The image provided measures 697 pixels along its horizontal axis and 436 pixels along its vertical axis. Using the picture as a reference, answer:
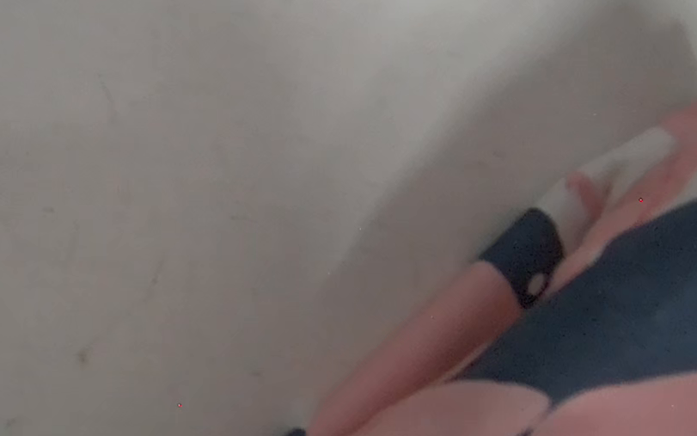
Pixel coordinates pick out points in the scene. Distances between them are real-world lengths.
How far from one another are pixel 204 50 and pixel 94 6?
0.053 feet

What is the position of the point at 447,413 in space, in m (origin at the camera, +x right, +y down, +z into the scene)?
(0.014, 0.028, 0.093)

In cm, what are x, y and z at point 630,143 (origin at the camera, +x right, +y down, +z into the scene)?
(4.6, -1.1, 12.1)

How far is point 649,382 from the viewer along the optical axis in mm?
106

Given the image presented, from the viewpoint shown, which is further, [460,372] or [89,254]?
[460,372]

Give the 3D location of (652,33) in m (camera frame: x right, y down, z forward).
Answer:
(0.050, -0.029, 0.124)

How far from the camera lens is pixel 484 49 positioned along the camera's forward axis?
10.7cm

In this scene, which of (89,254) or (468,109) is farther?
(468,109)

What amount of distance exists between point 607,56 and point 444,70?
3.3 centimetres

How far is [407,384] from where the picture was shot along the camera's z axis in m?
0.102

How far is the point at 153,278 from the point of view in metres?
0.083

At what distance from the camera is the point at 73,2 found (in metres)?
0.073

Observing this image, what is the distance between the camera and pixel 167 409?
0.282ft

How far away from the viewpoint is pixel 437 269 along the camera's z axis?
0.355 feet

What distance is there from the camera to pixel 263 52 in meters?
0.088

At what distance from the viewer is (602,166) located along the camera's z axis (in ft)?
0.388

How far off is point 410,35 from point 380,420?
57 millimetres

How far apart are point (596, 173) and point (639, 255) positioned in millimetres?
21

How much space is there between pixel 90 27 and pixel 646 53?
9.7 centimetres

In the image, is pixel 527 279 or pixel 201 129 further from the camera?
pixel 527 279

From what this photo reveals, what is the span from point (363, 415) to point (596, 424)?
3.7 centimetres
